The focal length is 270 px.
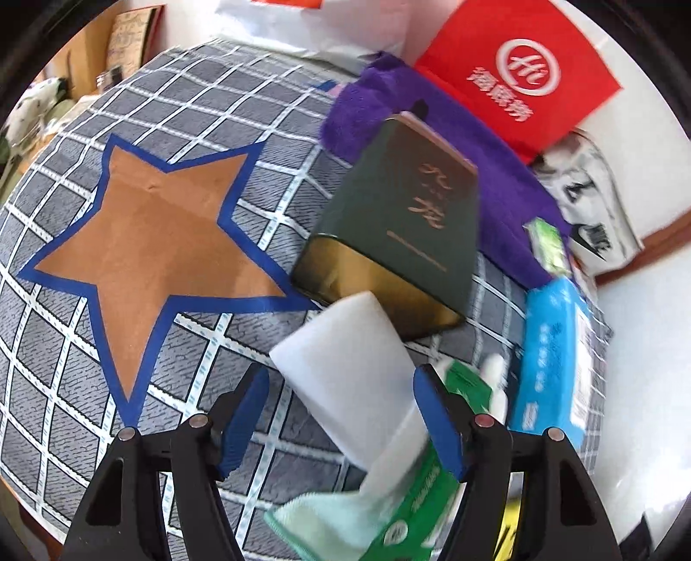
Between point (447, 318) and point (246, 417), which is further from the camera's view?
point (447, 318)

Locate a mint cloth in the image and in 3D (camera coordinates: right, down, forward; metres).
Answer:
(319, 518), at (-0.011, 0.109, 0.099)

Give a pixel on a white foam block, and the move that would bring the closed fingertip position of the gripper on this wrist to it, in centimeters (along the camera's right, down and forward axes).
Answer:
[345, 371], offset (0.2, -0.5, -2.5)

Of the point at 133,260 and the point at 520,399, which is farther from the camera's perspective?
the point at 520,399

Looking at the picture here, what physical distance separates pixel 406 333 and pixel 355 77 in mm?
310

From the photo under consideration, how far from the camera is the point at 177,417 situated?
0.334 ft

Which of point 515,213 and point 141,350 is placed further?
point 515,213

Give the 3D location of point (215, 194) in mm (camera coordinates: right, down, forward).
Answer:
(-77, -65, 140)

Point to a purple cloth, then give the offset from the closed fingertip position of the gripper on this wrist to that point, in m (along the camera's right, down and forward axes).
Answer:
(432, 108), offset (0.117, -0.282, 0.132)

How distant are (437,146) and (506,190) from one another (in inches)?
8.67

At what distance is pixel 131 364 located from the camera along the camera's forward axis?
0.099 meters

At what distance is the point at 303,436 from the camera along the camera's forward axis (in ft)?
0.402

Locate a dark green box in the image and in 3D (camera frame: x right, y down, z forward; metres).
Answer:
(397, 242), at (0.022, -0.023, 0.102)

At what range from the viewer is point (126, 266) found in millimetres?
109

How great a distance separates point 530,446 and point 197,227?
18.3 centimetres

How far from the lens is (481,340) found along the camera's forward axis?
0.627 ft

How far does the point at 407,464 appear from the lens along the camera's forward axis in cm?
10.5

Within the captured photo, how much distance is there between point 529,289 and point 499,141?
8.62 inches

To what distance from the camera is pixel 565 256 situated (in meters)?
0.253

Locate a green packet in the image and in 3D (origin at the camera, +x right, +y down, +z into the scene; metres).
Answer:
(414, 509), at (0.038, 0.107, 0.101)

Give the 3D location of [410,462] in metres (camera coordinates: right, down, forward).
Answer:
(0.033, 0.077, 0.106)

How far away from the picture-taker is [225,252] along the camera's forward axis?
13.5cm
